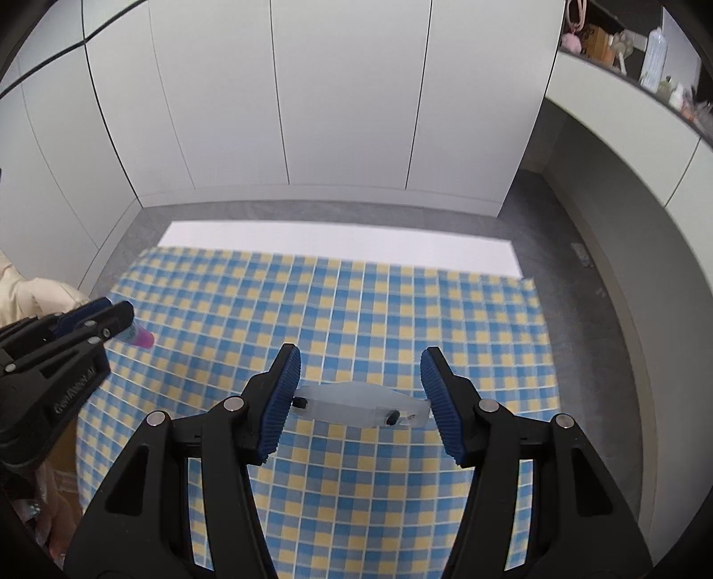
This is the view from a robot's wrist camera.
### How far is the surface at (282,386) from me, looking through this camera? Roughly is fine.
9 centimetres.

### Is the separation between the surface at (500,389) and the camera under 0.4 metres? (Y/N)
Y.

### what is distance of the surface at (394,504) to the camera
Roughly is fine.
18 centimetres.

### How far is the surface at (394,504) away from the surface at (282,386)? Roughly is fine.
20 centimetres.

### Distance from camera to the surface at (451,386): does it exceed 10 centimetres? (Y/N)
N.

